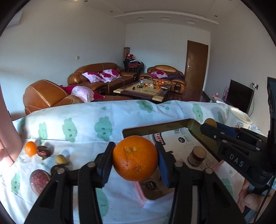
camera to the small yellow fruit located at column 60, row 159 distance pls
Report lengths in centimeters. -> 15.8 cm
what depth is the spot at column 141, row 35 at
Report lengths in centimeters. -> 345.5 cm
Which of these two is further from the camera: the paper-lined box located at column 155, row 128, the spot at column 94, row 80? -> the spot at column 94, row 80
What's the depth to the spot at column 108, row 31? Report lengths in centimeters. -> 268.6 cm
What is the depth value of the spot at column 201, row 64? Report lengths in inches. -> 128.2 in
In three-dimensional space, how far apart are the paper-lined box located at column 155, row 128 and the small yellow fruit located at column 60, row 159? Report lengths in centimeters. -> 21.7 cm
